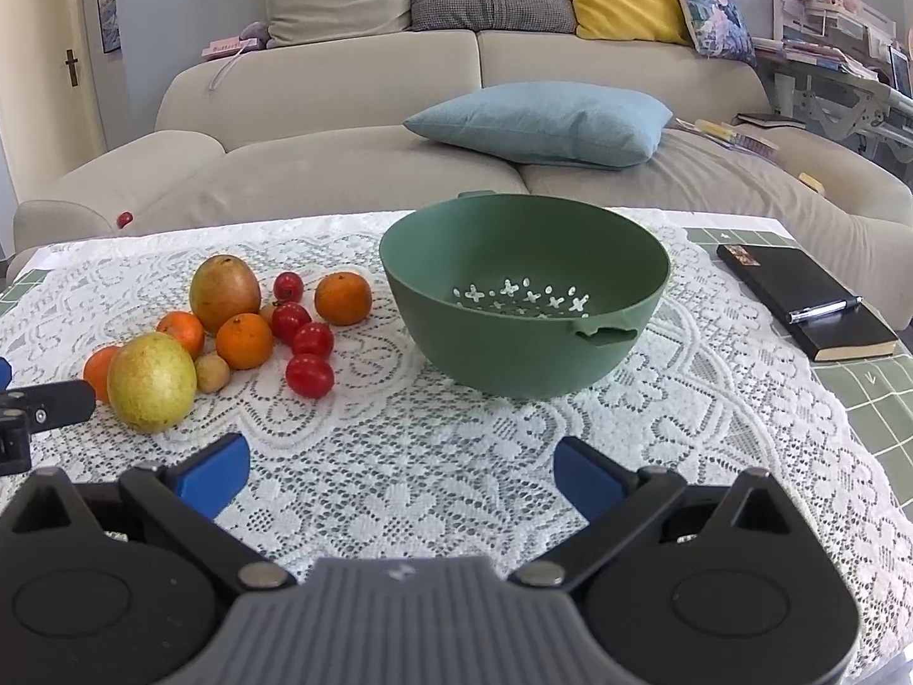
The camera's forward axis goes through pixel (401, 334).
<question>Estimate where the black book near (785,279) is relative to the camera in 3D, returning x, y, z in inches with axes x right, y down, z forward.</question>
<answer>15.8, -2.0, 14.7</answer>
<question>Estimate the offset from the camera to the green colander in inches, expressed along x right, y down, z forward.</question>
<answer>4.2, -1.1, 15.7</answer>
